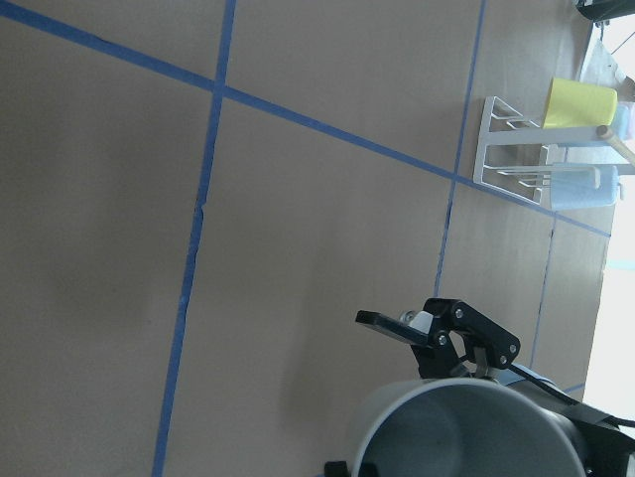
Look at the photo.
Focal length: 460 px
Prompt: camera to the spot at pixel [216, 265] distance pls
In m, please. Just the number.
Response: 0.416

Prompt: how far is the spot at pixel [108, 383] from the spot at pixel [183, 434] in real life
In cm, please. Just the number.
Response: 9.1

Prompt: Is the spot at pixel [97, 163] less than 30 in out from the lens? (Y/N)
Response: Y

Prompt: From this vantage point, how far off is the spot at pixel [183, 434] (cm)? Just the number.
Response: 41.2

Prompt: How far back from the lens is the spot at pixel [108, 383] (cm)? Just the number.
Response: 36.1

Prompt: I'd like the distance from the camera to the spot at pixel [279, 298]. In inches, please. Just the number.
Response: 18.5

